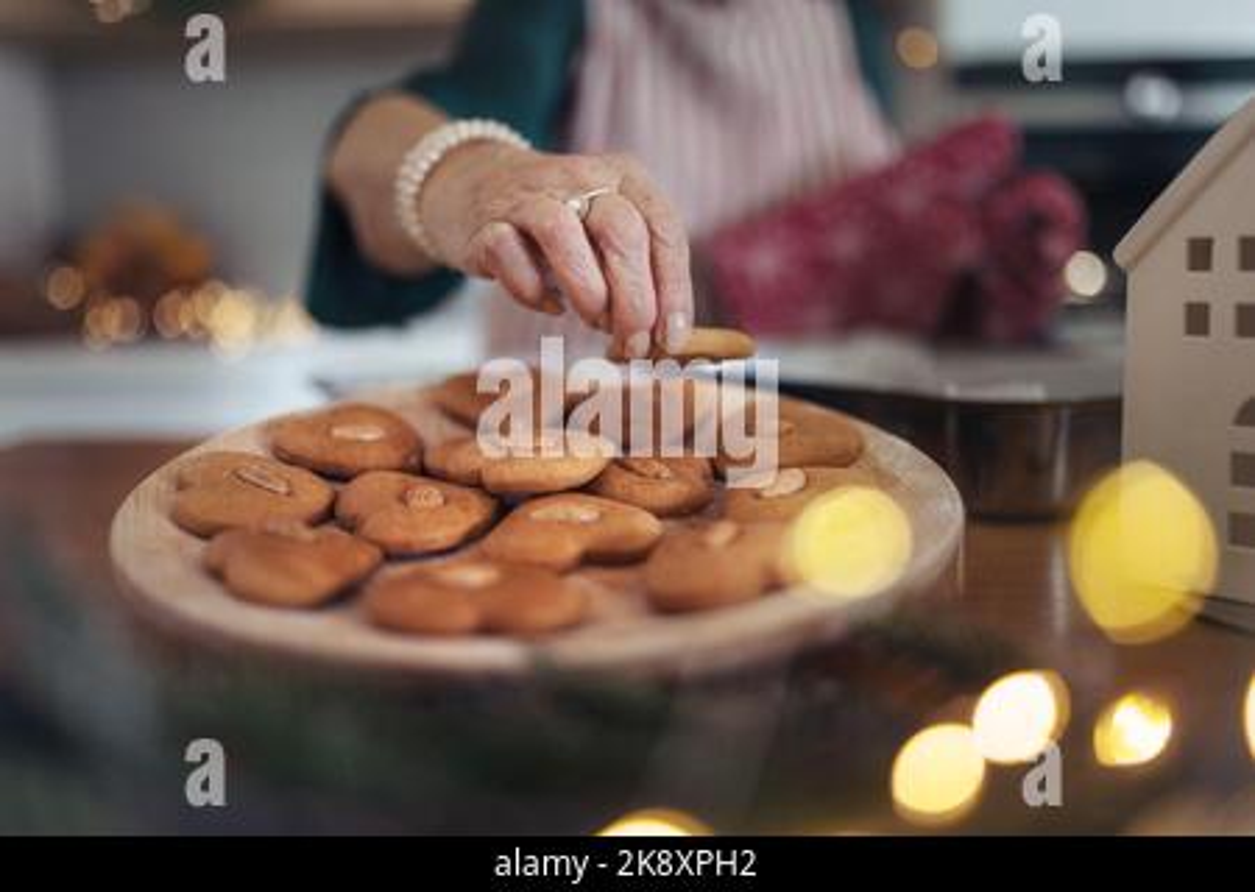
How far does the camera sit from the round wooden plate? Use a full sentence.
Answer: The estimated depth of the round wooden plate from the camera is 58.7 centimetres.
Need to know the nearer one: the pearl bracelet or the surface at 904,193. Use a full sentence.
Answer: Between the pearl bracelet and the surface at 904,193, the one that comes first in depth is the pearl bracelet.
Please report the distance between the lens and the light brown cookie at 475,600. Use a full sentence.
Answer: From the lens, the light brown cookie at 475,600 is about 60.2 centimetres away.
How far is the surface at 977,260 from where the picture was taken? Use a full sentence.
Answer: The image puts the surface at 977,260 at a depth of 120.4 centimetres.
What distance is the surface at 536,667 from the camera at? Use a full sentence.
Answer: In this image, the depth of the surface at 536,667 is roughly 58.4 centimetres.
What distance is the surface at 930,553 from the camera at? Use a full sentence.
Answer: The surface at 930,553 sits 65.7 centimetres from the camera.
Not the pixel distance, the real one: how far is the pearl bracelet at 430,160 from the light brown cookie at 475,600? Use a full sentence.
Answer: The segment joining the pearl bracelet at 430,160 and the light brown cookie at 475,600 has a length of 36.7 centimetres.
